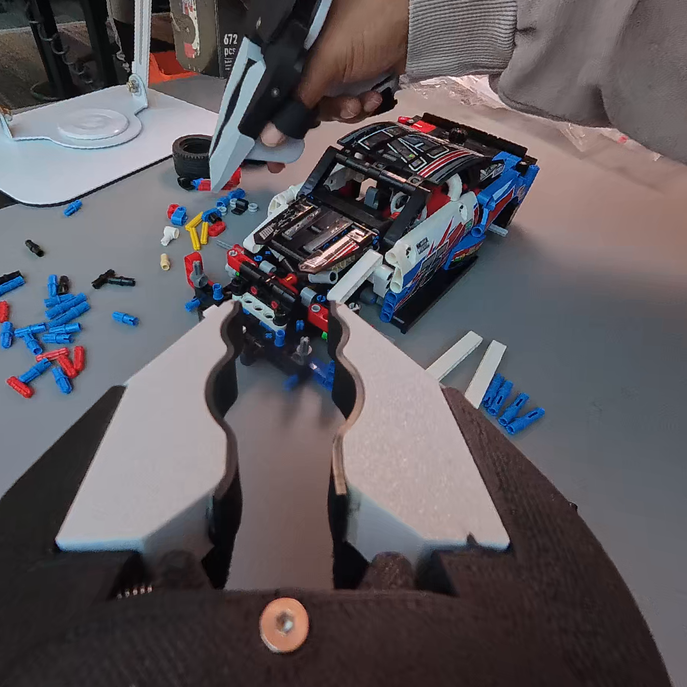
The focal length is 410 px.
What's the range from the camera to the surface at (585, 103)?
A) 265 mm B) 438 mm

A

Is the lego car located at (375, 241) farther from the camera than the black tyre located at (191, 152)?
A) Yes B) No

B

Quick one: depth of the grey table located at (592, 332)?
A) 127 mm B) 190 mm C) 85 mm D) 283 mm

D

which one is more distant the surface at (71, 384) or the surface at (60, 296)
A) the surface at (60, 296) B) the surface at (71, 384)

A

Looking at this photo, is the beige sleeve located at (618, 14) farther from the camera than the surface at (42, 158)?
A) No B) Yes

A

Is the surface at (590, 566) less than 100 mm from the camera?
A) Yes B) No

A

